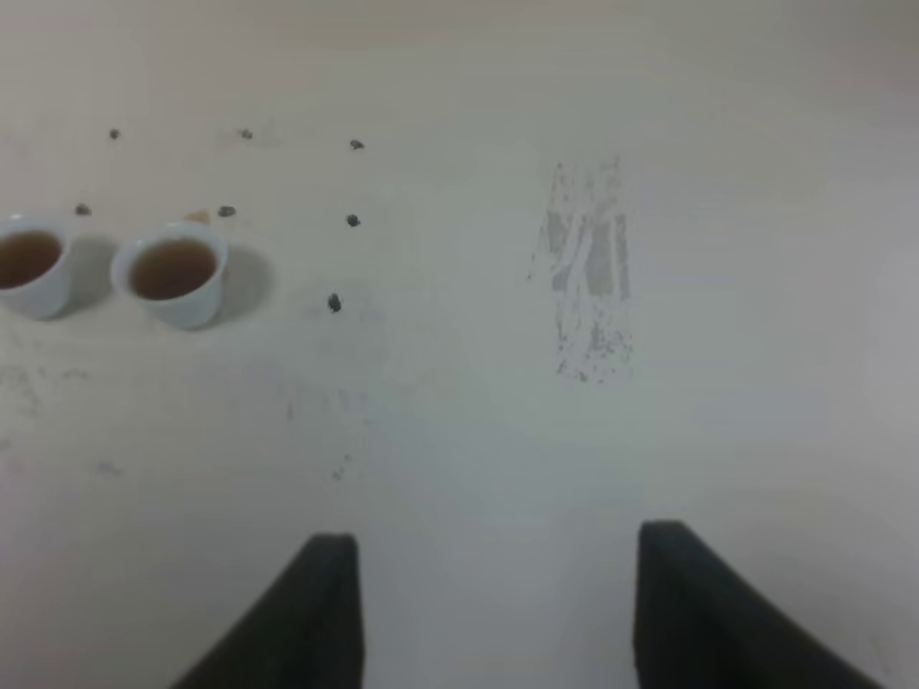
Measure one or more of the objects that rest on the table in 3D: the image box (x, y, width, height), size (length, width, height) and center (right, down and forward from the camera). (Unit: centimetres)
- small white cup: [111, 221, 117, 109]; [5.8, 3.8, 4.3]; [-14.6, -2.6, 46.1] cm

